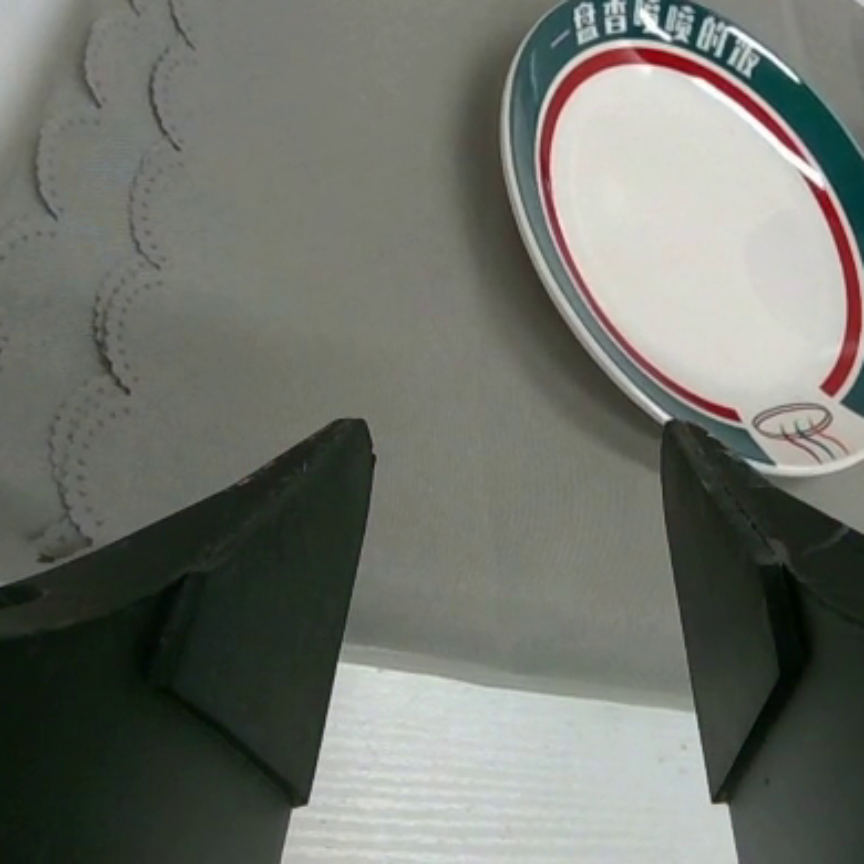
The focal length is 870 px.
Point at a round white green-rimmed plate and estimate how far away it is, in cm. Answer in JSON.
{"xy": [712, 233], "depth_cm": 33.7}
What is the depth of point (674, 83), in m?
0.355
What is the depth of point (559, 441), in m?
0.265
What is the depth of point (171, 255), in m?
0.215
